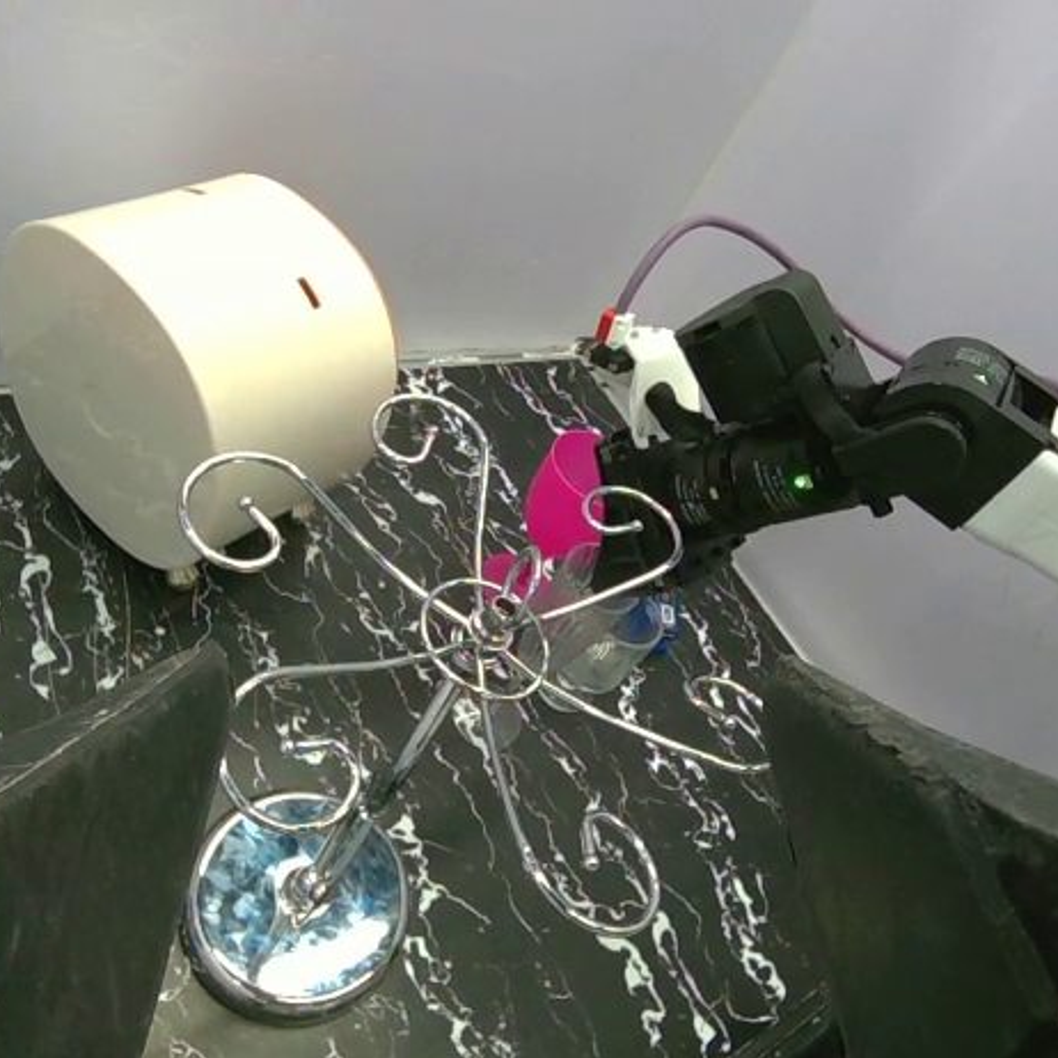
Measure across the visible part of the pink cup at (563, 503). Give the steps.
True span ≈ 9.9 cm
Edge pixels: (563, 433), (563, 555)
Apparent span = 555 − 433 = 122 px
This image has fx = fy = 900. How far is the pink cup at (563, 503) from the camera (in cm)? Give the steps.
Depth = focal length × true span / apparent span = 900 × 9.9 / 122 = 73.0 cm
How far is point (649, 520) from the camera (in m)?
0.519
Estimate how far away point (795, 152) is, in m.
0.902
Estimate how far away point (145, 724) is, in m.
0.116
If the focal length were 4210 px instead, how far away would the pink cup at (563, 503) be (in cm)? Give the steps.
Depth = focal length × true span / apparent span = 4210 × 9.9 / 122 = 341.6 cm
